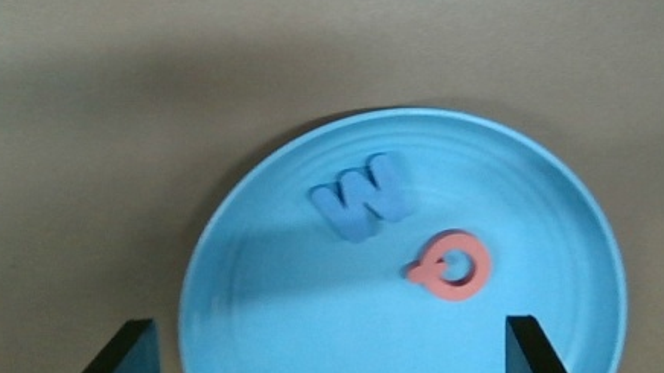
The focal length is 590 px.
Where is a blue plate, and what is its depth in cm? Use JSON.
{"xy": [326, 363], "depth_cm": 27.8}
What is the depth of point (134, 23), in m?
0.25
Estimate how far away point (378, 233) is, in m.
0.27
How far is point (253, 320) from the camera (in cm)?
27.0
